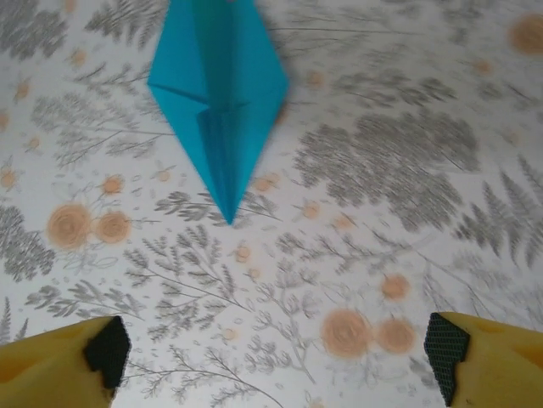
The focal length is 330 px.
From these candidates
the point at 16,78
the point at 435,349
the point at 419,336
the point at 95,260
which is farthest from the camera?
the point at 16,78

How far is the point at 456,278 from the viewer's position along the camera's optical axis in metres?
0.270

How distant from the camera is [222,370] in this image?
0.899ft

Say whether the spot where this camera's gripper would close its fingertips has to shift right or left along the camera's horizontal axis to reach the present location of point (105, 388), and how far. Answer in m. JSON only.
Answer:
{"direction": "left", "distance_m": 0.044}

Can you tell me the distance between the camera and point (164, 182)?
297 mm

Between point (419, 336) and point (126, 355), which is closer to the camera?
point (126, 355)

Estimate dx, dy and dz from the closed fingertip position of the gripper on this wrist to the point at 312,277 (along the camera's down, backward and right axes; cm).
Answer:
(2.6, -18.5, 3.1)

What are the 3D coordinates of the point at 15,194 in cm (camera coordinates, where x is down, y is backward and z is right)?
(-0.9, -30.6, -24.1)

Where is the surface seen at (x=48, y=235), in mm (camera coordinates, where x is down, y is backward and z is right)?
(29, -299, -205)

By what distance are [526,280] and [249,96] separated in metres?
0.275

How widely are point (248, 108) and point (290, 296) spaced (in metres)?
0.164

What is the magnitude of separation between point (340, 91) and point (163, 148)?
0.168 m

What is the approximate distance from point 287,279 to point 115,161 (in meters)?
0.189

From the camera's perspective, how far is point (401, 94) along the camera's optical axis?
0.291 m

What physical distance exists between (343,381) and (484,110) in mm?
258

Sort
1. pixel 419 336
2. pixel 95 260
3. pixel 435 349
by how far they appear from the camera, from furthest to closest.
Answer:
pixel 95 260 → pixel 419 336 → pixel 435 349

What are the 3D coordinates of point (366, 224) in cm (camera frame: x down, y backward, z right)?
(1.8, -28.0, 7.8)

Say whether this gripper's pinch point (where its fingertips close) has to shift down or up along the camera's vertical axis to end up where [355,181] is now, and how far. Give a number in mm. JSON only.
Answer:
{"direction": "up", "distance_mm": 55}

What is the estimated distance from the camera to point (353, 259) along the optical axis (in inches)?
10.92

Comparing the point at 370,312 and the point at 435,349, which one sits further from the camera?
the point at 370,312

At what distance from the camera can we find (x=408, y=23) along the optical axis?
0.299 meters

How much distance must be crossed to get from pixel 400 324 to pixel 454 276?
0.195 feet

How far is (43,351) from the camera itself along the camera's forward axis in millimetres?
70

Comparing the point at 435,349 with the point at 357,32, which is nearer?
the point at 435,349

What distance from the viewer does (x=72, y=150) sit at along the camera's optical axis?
30.7 cm

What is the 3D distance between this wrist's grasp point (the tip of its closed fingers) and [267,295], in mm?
190

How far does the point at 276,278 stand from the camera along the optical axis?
0.280 meters
